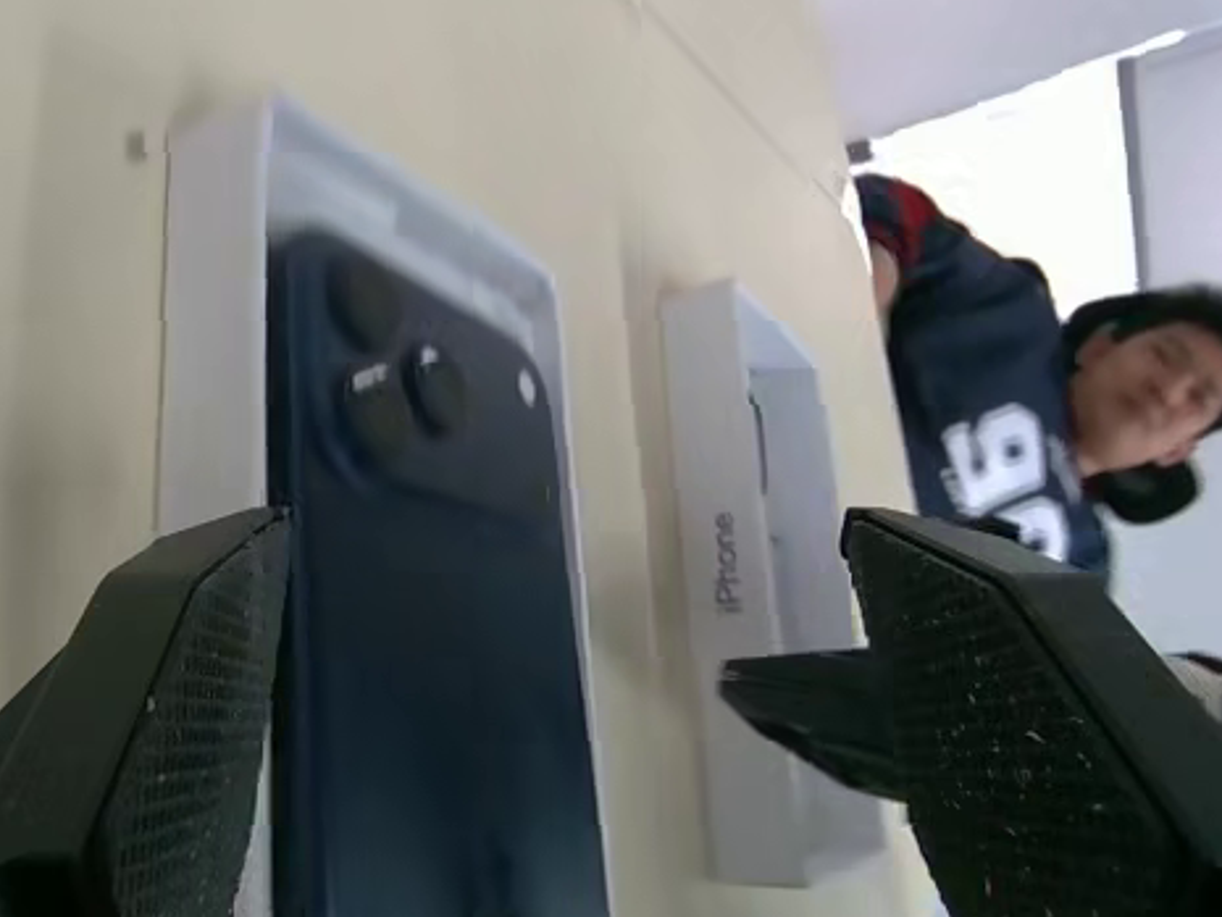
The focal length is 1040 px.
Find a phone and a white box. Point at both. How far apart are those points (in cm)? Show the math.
Phone: pixel (505, 913), depth ≈ 15.9 cm
White box: pixel (768, 584), depth ≈ 31.6 cm
Offset in the image plane ≈ 9.1 cm
Depth offset = 31.6 − 15.9 = 15.7 cm
Distance = √(offset in the image plane² + depth offset²) = √(9.1² + 15.7²) = 18.1 cm
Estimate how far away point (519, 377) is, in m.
0.199
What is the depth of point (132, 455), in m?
0.150
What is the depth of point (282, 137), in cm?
16.5
